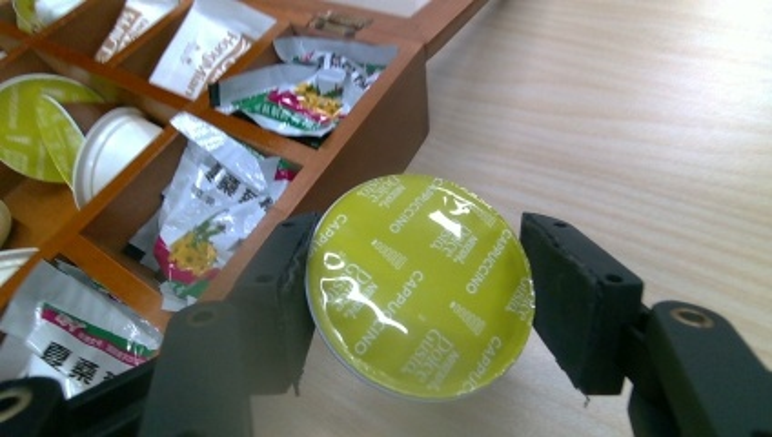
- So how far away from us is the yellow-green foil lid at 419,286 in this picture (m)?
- 0.083 metres.
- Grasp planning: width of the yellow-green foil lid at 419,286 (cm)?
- 4.9 centimetres.
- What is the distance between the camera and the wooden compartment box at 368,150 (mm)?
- 150 millimetres.
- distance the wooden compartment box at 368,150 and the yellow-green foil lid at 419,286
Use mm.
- 79 millimetres.
